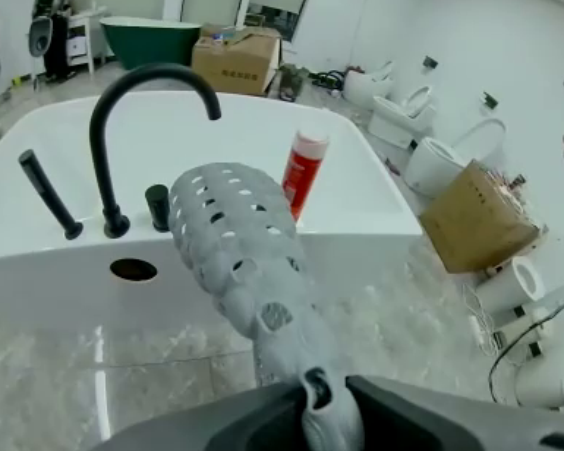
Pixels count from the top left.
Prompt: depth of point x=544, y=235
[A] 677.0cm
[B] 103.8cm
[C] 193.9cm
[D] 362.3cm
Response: [B]

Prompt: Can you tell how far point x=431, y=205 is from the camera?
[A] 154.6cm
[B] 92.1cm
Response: [A]

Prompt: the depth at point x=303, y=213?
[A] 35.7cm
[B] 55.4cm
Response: [B]

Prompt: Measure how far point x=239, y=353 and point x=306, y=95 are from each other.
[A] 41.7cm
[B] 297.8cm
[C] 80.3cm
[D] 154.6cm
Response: [B]

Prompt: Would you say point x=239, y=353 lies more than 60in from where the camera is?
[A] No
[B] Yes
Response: [A]

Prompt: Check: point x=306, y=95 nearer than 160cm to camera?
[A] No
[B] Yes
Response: [A]

